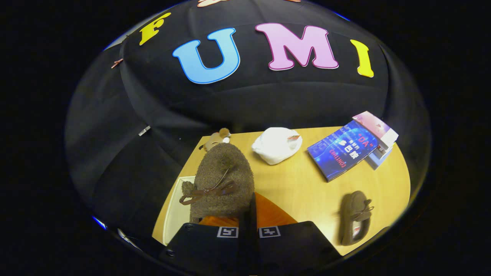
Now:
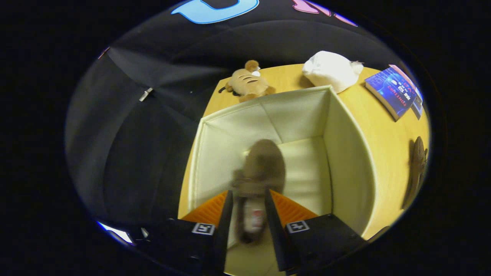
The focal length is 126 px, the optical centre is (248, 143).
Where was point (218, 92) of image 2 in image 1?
[199, 148]
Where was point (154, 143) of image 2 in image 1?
[143, 172]
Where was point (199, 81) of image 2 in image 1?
[187, 131]
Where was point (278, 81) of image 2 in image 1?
[240, 147]
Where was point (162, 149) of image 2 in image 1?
[148, 179]
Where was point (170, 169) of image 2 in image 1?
[151, 196]
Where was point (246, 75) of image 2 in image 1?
[217, 142]
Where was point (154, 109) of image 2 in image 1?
[148, 145]
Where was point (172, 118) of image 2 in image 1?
[161, 157]
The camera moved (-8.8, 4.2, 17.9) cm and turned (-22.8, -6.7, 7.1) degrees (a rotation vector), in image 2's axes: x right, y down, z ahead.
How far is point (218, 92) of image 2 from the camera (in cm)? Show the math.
In image 1: (199, 148)
Lens distortion: too large to triangulate
Depth: about 51.1 cm
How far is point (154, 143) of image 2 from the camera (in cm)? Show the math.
In image 1: (143, 172)
Lens distortion: too large to triangulate
Depth: about 55.9 cm
